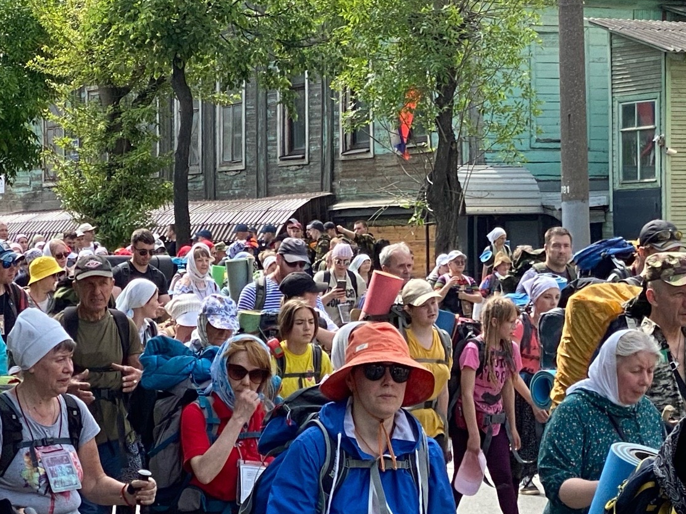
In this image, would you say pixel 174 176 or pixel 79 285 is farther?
pixel 174 176

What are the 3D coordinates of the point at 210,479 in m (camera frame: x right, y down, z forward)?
(-0.55, 0.93, 7.92)

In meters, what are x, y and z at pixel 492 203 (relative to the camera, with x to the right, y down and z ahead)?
(2.82, -1.00, 36.38)

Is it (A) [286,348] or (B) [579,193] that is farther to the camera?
(B) [579,193]

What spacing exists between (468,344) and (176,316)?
3817 mm

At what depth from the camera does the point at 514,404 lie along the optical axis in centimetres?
1324

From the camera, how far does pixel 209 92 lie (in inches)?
1393

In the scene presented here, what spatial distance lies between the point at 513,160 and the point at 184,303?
21.8 meters

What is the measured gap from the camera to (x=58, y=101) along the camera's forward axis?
135 feet

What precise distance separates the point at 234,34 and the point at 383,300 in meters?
24.1

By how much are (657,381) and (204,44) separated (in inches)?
1014

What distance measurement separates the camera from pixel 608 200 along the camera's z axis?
1485 inches

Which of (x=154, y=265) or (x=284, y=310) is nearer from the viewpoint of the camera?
(x=284, y=310)

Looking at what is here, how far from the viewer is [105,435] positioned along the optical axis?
9974mm

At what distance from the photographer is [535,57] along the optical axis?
38.0m

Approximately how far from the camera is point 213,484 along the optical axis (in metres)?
7.96

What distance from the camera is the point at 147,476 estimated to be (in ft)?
25.0

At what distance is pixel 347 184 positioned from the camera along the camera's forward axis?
4092 centimetres

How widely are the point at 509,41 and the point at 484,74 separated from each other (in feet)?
2.27

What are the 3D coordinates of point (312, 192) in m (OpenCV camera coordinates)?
(-0.66, -1.41, 41.82)

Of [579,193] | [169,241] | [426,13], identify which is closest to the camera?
[579,193]

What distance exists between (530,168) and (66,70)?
9.24 m

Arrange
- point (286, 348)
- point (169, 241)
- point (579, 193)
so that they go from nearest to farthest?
point (286, 348)
point (579, 193)
point (169, 241)
